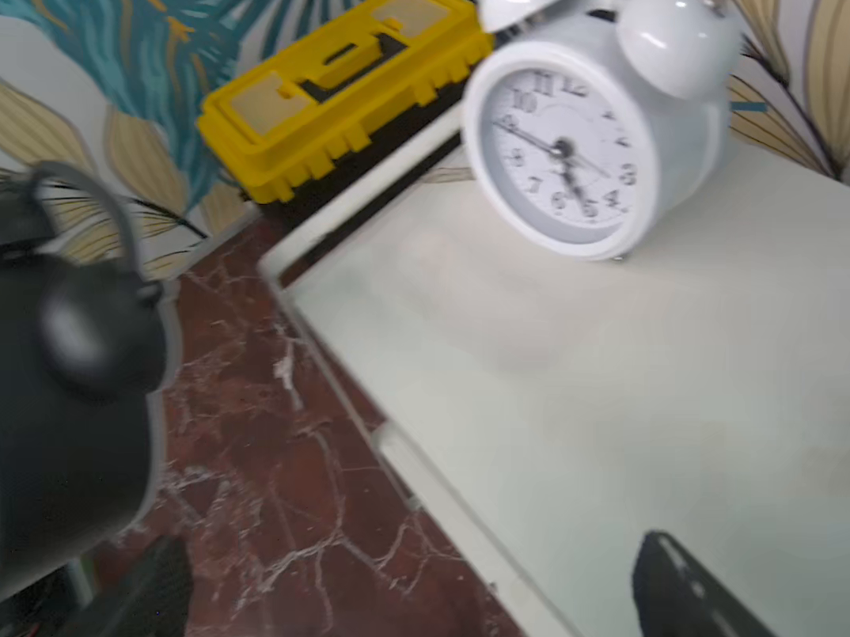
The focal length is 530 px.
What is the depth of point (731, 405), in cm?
18.0
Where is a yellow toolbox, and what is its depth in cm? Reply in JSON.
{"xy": [303, 112], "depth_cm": 58.5}
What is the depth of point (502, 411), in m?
0.193
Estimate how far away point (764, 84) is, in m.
0.511
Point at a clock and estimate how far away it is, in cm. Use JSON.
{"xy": [582, 70], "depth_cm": 16.0}
